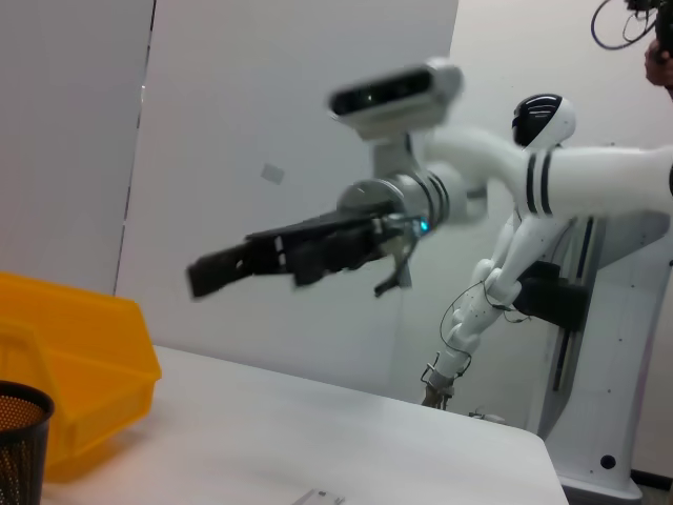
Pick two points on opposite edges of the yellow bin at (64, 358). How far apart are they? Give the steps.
Actual size ≈ 16.5 cm
Edge pixels: (80, 289), (80, 476)
Size in pixels = 476 - 289 = 187 px
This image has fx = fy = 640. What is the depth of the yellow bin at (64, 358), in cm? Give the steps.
Distance from the camera = focal length × actual size / size in pixels = 640 × 16.5 / 187 = 56.5 cm
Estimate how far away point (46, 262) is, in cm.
75.0
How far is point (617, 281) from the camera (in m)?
2.063
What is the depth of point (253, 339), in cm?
88.4
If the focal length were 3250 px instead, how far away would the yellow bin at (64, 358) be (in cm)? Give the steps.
Distance from the camera = focal length × actual size / size in pixels = 3250 × 16.5 / 187 = 286.8 cm
